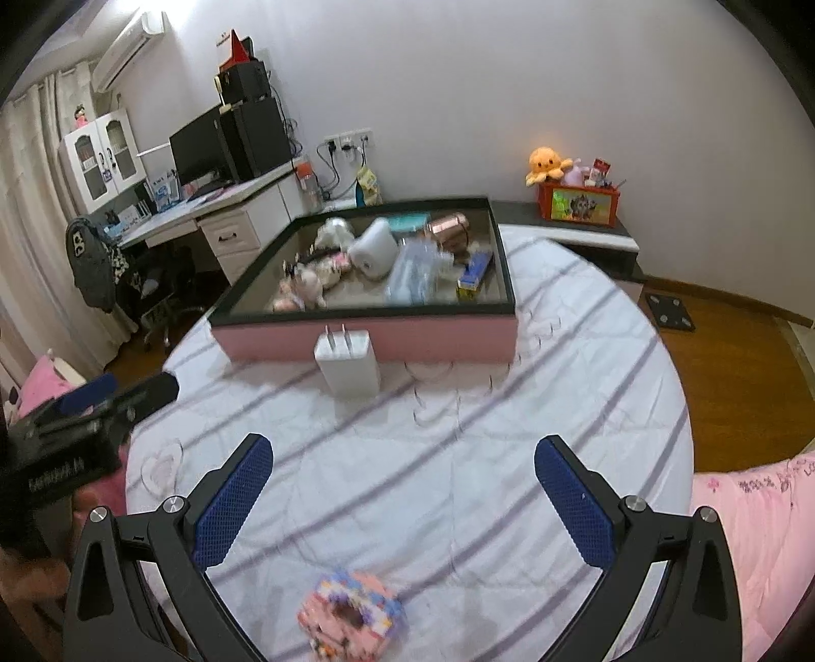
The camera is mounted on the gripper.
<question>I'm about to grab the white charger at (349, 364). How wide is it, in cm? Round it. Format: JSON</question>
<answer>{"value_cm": 4}</answer>
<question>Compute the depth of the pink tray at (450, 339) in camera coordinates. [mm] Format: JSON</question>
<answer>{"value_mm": 235}</answer>
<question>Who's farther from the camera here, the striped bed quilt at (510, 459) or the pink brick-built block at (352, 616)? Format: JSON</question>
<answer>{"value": "striped bed quilt"}</answer>
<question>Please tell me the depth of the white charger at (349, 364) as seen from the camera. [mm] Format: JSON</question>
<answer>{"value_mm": 220}</answer>
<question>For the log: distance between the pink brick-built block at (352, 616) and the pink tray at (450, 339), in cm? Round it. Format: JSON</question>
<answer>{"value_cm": 20}</answer>
